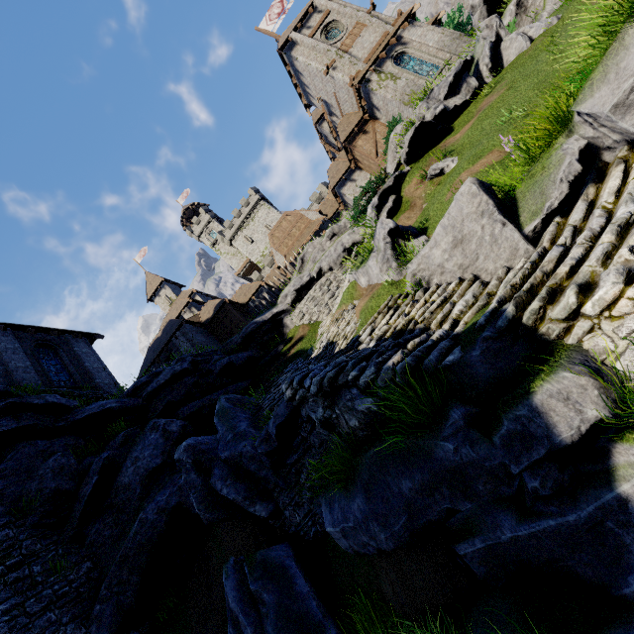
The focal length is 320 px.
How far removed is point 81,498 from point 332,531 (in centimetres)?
1131

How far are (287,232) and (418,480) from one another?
30.4 meters

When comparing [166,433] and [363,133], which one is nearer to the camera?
[166,433]

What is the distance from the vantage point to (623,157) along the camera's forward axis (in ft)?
16.0

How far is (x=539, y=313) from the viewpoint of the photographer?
11.5ft

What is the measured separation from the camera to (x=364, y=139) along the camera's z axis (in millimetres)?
27281

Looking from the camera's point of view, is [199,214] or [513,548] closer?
[513,548]

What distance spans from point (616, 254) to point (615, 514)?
2.42m

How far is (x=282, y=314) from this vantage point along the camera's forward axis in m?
21.0

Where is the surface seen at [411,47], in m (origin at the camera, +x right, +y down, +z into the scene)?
(7.06, -20.13, 23.64)

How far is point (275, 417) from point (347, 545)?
8.78 ft

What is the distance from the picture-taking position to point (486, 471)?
10.1 ft

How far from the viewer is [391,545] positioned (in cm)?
415

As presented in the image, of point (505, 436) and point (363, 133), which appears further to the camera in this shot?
point (363, 133)

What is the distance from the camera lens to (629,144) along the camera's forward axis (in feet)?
15.9

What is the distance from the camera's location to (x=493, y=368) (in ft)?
12.1

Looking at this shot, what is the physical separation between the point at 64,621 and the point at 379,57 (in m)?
34.7

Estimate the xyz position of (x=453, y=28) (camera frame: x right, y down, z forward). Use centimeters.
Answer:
(1202, -2549, 2798)

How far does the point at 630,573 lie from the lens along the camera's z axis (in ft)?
8.75

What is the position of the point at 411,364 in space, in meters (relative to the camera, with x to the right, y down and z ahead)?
(1.32, 0.66, 4.43)

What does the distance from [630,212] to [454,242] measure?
9.19ft

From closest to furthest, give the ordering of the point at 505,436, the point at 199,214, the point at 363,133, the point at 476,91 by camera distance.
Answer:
1. the point at 505,436
2. the point at 476,91
3. the point at 363,133
4. the point at 199,214

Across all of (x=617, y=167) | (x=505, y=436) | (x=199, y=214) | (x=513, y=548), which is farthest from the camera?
(x=199, y=214)
